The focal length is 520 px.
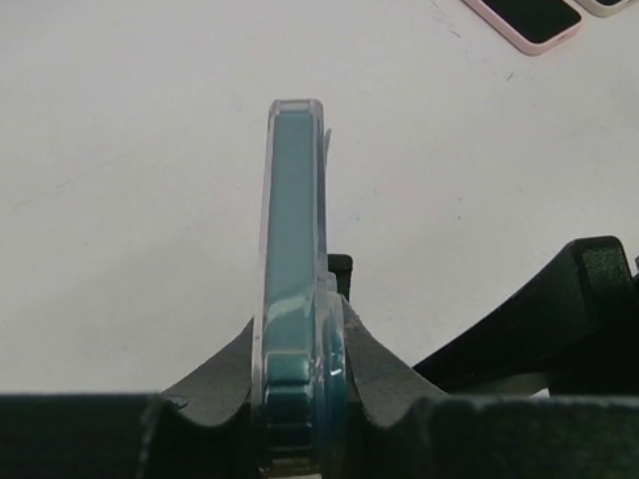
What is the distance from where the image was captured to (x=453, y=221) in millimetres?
393

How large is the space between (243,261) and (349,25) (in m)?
0.26

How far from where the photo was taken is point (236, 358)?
95 mm

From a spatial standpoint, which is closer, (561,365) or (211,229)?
(561,365)

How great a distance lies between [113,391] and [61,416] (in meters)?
0.32

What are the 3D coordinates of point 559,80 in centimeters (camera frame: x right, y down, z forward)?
(21.6, -14.3, 46.8)

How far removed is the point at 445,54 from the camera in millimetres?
473

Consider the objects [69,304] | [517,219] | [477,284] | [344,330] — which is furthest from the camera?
[517,219]

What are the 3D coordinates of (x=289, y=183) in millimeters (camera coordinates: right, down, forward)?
(-6, -11, 104)

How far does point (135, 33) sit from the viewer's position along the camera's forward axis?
1.519 ft

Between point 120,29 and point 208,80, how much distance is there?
0.339 feet

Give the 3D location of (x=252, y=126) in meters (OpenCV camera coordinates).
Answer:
(-0.055, -0.092, 0.423)

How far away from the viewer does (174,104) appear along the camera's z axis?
428 millimetres

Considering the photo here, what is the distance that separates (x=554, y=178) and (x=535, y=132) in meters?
0.05

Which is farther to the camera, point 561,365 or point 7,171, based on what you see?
point 7,171

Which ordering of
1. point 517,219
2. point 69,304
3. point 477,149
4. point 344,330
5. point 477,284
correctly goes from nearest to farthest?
point 344,330
point 69,304
point 477,284
point 517,219
point 477,149

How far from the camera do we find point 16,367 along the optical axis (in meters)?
0.32

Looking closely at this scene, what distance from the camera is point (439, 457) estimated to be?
0.105 feet

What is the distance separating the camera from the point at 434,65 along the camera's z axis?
466mm

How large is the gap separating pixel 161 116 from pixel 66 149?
0.08m

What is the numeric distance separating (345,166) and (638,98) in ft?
0.92

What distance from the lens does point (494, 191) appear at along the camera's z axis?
408 mm

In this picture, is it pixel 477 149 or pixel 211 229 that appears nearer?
pixel 211 229
